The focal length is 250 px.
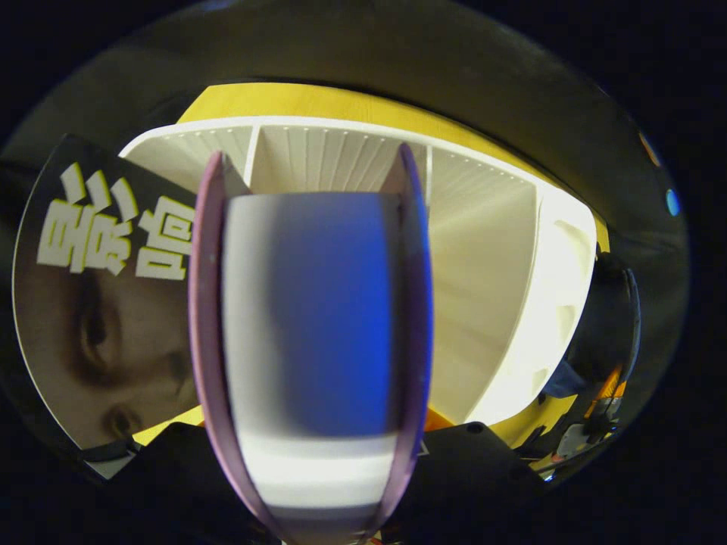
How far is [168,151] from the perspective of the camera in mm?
80

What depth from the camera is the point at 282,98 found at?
243mm

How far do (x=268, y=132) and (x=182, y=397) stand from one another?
0.17 m

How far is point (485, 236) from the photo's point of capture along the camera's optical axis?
179 mm

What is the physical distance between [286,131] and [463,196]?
13.7 centimetres

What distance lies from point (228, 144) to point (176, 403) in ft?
0.56

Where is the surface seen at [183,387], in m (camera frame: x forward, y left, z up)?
(0.101, 0.106, -0.080)

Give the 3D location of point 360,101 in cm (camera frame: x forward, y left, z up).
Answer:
(27.0, -0.8, 28.3)

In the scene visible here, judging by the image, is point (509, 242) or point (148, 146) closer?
point (148, 146)

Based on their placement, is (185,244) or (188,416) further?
(188,416)

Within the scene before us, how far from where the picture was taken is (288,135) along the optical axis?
0.09 metres

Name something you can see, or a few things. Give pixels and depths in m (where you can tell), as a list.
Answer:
- white bookshelf (485, 250): 0.179 m
- book (310, 318)

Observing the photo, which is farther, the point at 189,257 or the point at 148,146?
the point at 189,257

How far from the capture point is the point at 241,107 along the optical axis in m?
0.23

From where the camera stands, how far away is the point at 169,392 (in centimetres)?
8.7

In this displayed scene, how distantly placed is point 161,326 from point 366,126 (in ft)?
0.50

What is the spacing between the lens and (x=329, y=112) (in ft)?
0.85

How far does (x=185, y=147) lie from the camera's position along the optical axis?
0.08m
